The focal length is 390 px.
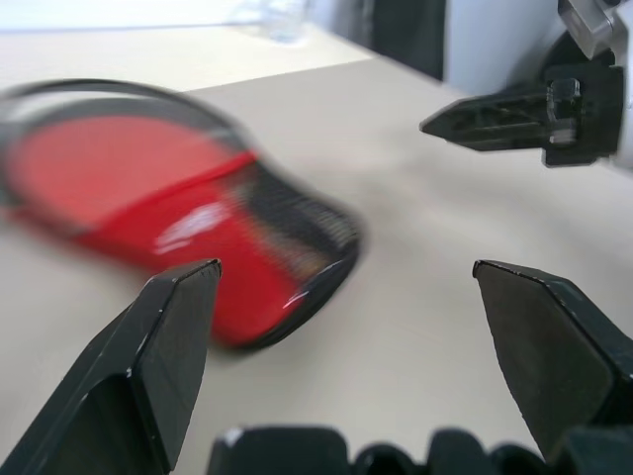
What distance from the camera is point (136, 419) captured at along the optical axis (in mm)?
61

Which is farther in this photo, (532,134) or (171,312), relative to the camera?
(532,134)

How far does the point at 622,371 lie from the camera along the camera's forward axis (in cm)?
5.8

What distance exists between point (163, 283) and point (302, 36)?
78.4cm

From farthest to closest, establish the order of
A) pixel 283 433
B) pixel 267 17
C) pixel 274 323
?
1. pixel 267 17
2. pixel 274 323
3. pixel 283 433

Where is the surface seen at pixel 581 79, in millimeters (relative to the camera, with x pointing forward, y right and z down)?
(203, 140, -84)

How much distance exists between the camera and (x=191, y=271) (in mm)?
87

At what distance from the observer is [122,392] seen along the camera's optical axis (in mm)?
58

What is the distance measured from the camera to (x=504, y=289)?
9.1 cm

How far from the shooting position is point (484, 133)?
0.794 ft

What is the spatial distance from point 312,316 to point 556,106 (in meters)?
0.175

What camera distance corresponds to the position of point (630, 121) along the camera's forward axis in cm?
19.8

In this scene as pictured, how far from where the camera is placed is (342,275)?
24.0 cm

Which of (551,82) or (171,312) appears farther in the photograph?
(551,82)

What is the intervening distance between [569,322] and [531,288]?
1.2 centimetres

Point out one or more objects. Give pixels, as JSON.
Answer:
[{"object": "case", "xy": [187, 203]}]

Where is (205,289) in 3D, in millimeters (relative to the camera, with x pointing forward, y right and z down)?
(93, -26, 12)

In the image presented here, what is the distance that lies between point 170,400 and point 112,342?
1.5cm
